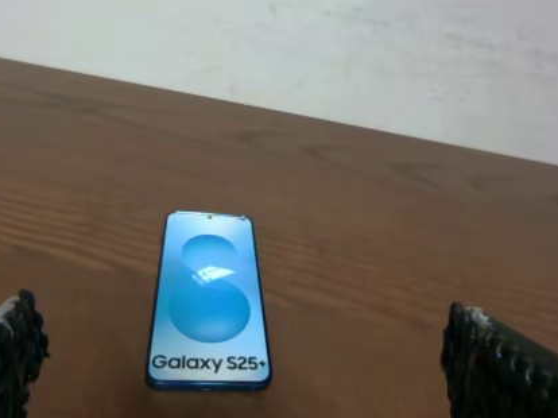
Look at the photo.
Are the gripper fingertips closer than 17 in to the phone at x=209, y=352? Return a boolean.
True
